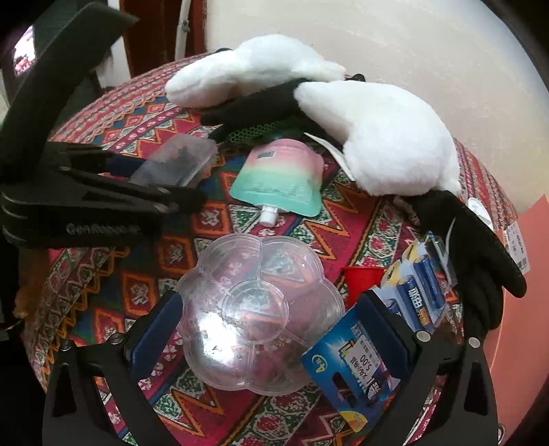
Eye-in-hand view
- Depth reading at the surface at [143, 75]? (Unit: mm) Answer in JSON.
- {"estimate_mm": 396}
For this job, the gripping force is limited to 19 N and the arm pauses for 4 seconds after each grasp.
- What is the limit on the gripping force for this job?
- The gripping force is limited to 19 N.
- Estimate depth: the surface at [239, 329]. (Unit: mm) Answer in JSON.
- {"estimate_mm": 111}
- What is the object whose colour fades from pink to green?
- It is a small pouch with a white spout.
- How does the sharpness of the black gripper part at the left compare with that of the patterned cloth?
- The black gripper part at the left is blurrier than the patterned cloth, which is in clearer focus.
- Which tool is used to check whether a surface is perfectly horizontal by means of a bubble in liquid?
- A spirit level
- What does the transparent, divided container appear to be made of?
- Clear plastic
- Where along the depth axis is the surface at [203, 341], counting from the camera? (Unit: mm) Answer in JSON.
- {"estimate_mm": 108}
- Of the two, the surface at [189, 192] and the pink-to-green spout pouch @ [281, 175], which one is farther back? Answer in JSON.
- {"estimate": "pink-to-green spout pouch @ [281, 175]"}
